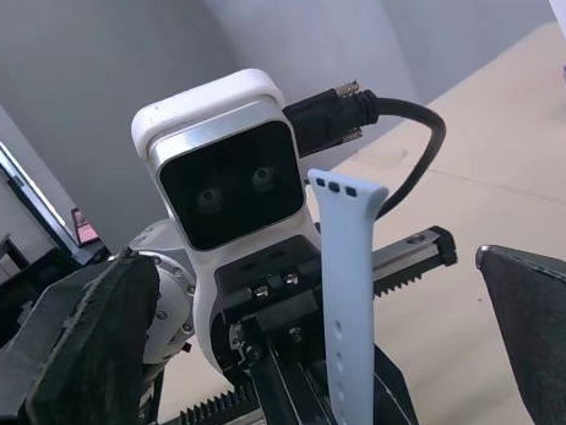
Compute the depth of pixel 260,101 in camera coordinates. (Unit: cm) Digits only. 14.4
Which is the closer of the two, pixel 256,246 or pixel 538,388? pixel 538,388
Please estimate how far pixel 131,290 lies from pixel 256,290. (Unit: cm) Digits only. 7.5
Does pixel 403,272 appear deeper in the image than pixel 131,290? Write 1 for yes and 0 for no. 1
